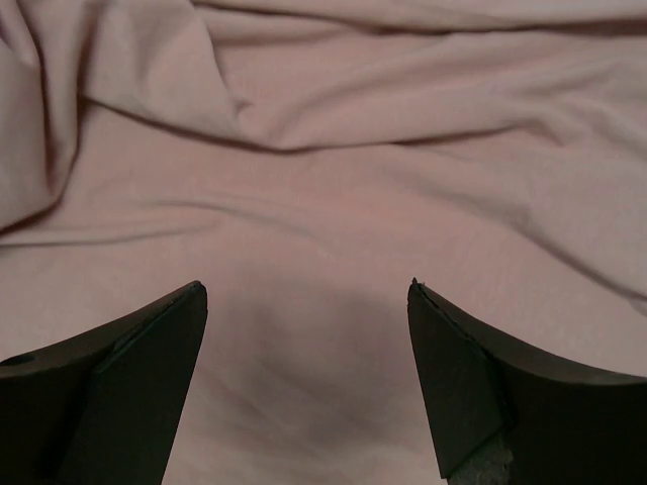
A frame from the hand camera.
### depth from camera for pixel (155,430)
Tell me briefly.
10.4cm, roughly.

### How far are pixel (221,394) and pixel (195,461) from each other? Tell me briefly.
3.9cm

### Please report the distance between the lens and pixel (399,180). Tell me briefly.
Somewhere near 22.1cm.

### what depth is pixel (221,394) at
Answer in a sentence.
I'd estimate 21.7cm.

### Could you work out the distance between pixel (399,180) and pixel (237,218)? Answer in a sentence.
They're about 9.3cm apart.

